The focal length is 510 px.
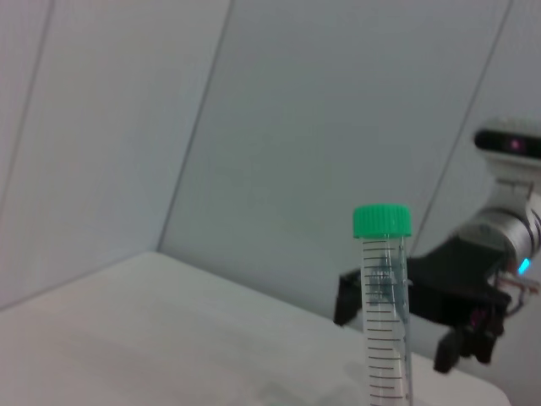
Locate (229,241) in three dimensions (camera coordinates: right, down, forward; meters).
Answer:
(-0.058, 0.058, 0.835)

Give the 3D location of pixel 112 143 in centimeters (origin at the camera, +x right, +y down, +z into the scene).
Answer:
(-18.0, -7.3, 61.0)

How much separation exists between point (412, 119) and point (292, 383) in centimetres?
41.5

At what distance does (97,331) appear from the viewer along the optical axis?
1.812 feet

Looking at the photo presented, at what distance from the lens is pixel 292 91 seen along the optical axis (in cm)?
79.3

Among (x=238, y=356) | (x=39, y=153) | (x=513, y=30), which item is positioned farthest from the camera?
(x=513, y=30)

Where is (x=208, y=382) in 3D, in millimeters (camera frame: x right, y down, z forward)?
(-58, 181, 529)

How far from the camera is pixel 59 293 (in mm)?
603

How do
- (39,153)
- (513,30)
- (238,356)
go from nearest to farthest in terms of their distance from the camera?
(39,153) → (238,356) → (513,30)

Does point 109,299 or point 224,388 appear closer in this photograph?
point 224,388

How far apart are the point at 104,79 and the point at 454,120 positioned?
485mm

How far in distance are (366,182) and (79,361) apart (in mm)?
476

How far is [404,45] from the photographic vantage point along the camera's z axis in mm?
754

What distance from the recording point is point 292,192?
0.81 meters

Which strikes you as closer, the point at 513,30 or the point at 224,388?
the point at 224,388

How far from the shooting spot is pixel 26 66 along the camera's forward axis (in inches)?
17.35

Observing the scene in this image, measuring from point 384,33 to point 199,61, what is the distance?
0.27 metres

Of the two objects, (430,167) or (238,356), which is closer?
(238,356)

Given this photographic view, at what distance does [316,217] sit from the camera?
2.631ft

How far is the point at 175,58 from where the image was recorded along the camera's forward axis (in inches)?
27.22

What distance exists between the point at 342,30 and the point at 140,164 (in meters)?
0.36

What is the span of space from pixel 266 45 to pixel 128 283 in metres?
0.41

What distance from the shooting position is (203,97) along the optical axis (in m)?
0.82
